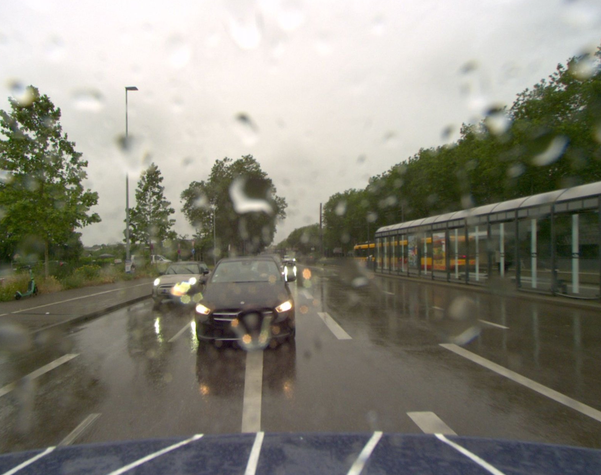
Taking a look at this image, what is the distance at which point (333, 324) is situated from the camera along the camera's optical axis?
26.9 ft

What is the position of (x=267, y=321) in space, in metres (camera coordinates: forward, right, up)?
(5.74, -0.58, -1.41)

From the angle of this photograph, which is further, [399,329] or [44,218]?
[44,218]

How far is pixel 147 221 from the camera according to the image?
26937mm

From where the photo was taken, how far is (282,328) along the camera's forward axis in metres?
5.88

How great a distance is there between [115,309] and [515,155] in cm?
3368

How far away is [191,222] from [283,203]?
15.8 m

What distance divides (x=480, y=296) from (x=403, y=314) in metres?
4.88

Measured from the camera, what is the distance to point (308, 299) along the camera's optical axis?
12888 mm

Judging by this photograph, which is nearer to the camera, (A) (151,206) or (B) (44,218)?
(B) (44,218)

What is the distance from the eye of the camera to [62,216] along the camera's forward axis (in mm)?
13660

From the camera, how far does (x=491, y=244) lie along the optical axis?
43.8ft

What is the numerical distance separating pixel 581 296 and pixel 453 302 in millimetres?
4834

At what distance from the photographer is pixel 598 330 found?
758 cm

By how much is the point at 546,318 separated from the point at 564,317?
2318mm

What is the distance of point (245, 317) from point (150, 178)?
23953 mm

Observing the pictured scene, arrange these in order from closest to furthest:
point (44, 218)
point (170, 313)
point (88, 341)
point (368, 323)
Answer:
point (88, 341) < point (368, 323) < point (170, 313) < point (44, 218)

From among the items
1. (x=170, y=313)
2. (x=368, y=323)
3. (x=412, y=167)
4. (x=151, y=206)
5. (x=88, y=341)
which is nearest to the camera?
(x=88, y=341)

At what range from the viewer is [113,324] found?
8.44 m

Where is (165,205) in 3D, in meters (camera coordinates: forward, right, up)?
(27.34, -11.04, 2.56)

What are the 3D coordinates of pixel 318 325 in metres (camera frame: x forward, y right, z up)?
(8.16, 0.38, -2.07)

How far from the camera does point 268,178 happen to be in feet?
202

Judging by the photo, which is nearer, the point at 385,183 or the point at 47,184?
the point at 47,184
